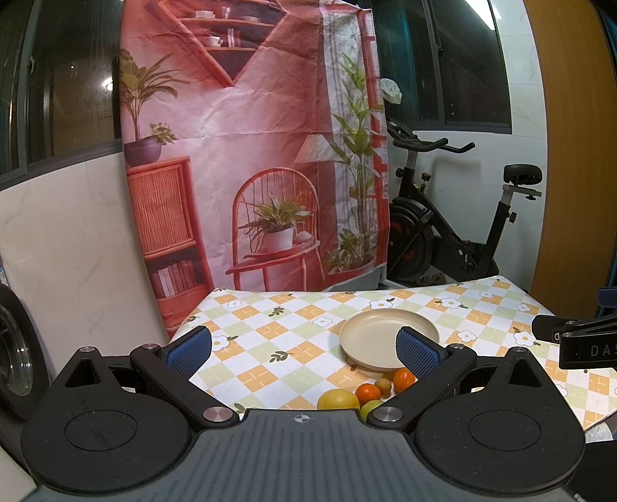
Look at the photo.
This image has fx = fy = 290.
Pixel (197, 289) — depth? About 98.3cm.
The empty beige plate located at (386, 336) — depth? About 55.0cm.
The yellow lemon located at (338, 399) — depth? About 35.8cm.
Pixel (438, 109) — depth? About 155.0cm.
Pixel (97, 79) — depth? About 82.2cm.
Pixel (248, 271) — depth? About 111.3cm.
